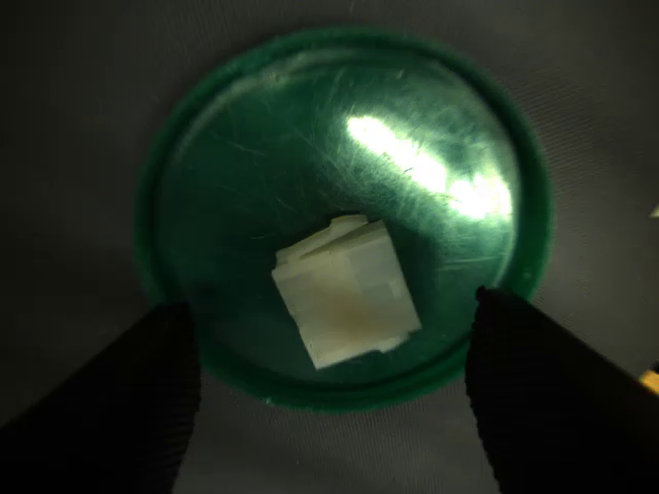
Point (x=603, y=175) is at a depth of 11.7 centimeters.
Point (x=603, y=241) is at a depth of 12.1 centimeters.
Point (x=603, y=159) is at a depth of 11.5 centimeters.
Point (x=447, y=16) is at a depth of 10.5 centimeters.
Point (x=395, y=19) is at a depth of 10.4 centimeters.
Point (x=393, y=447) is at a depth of 13.9 centimeters.
